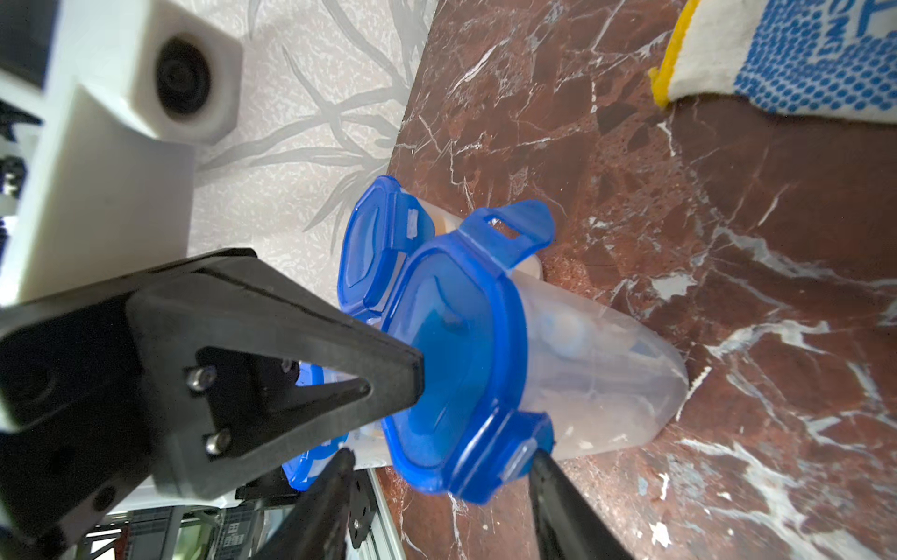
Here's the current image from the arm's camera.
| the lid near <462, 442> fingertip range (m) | 0.011 |
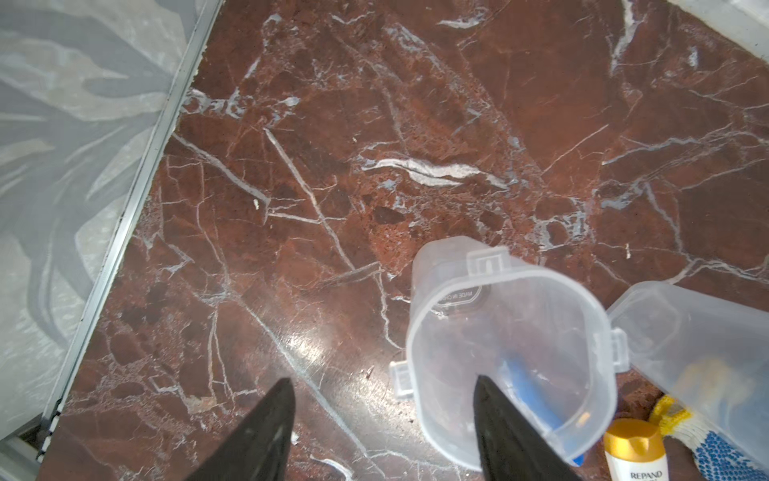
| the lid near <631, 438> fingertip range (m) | 0.267 |
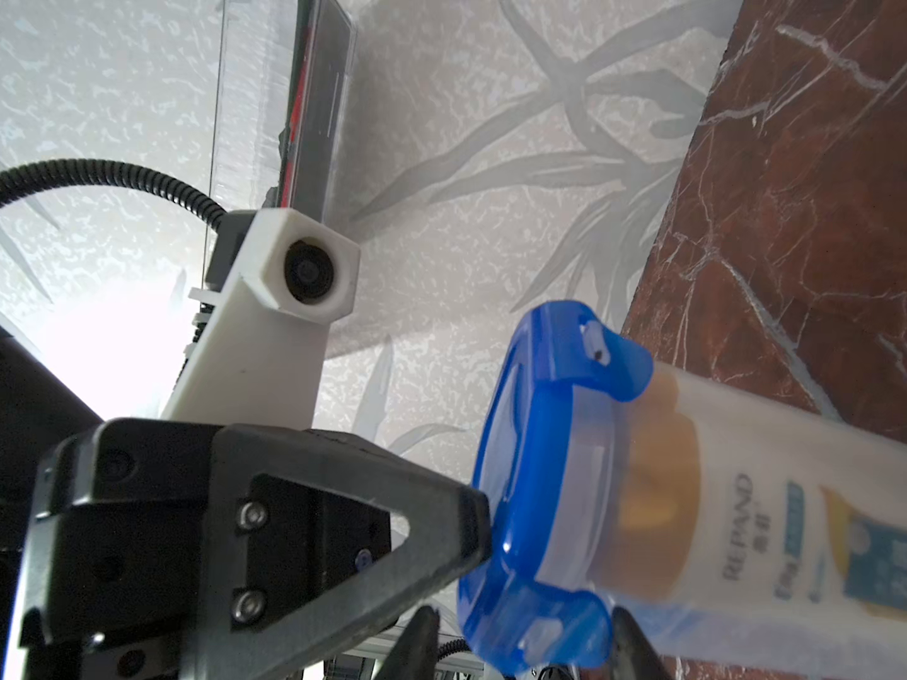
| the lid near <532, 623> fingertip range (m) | 0.004 |
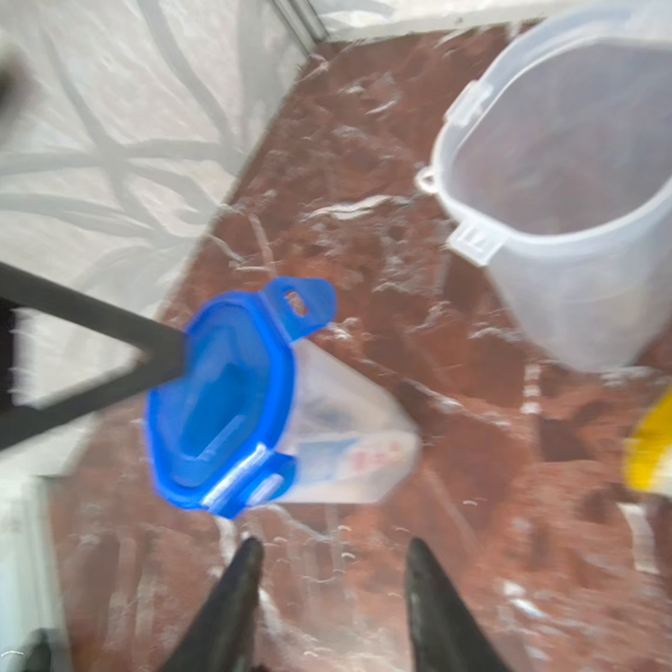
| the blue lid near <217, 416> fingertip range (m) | 0.076 |
